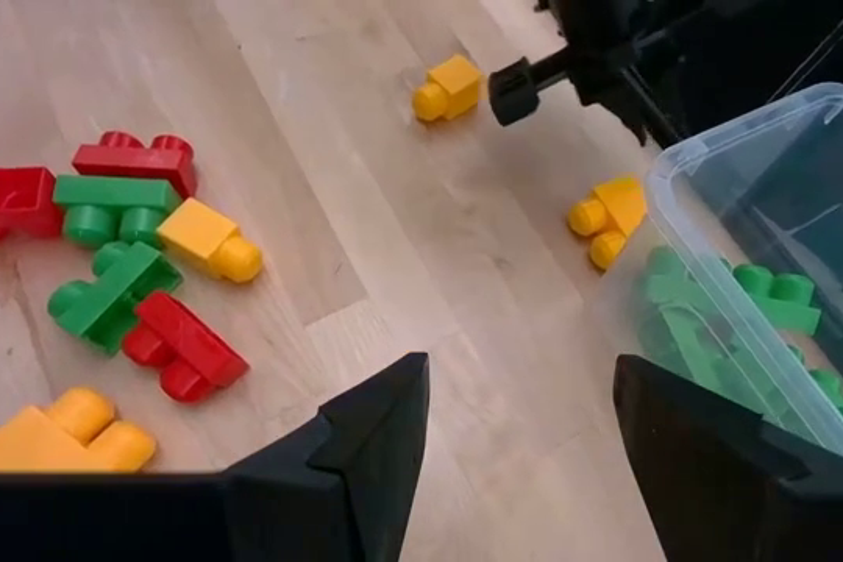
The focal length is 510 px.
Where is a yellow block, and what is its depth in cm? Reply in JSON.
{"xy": [448, 94], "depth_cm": 40.5}
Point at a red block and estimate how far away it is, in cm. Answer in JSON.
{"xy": [174, 345], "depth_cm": 28.5}
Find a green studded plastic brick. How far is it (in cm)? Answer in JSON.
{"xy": [119, 208], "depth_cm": 31.7}
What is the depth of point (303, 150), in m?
0.39
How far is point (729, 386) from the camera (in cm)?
27.7
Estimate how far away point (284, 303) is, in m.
0.34
